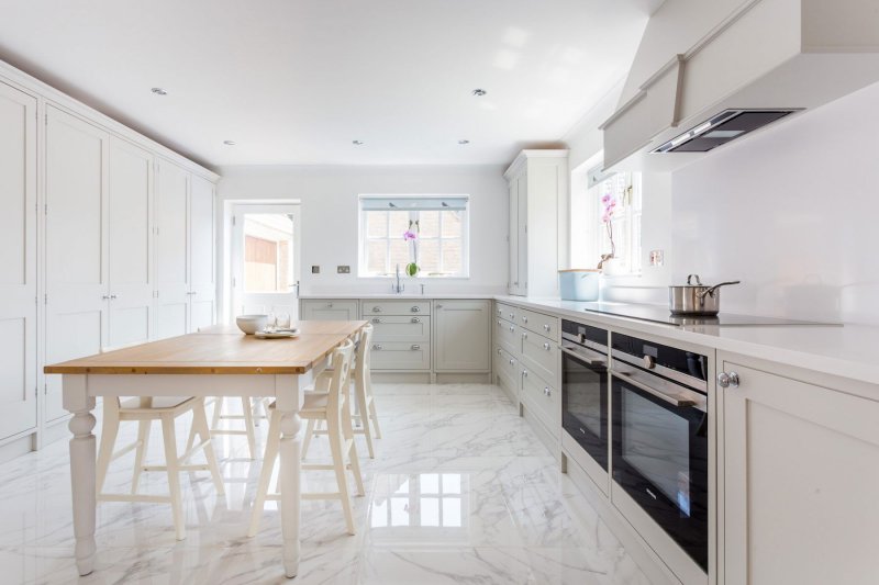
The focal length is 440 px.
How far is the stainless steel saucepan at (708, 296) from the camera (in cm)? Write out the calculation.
Edge pixels: (669, 309), (740, 282)
Physical span ≈ 29.9 cm
Apparent span = sqrt((740 - 669)^2 + (309 - 282)^2) = 76 px
Distance = focal length * physical span / apparent span = 440 * 29.9 / 76 = 173.1 cm
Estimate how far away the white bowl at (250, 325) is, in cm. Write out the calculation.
Edge pixels: (235, 323), (268, 322)
Physical span ≈ 18.5 cm
Apparent span = sqrt((268 - 235)^2 + (323 - 322)^2) = 33 px
Distance = focal length * physical span / apparent span = 440 * 18.5 / 33 = 246.7 cm
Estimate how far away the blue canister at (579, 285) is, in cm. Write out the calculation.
Edge pixels: (558, 285), (600, 285)
Physical span ≈ 31.1 cm
Apparent span = 600 - 558 = 42 px
Distance = focal length * physical span / apparent span = 440 * 31.1 / 42 = 325.8 cm
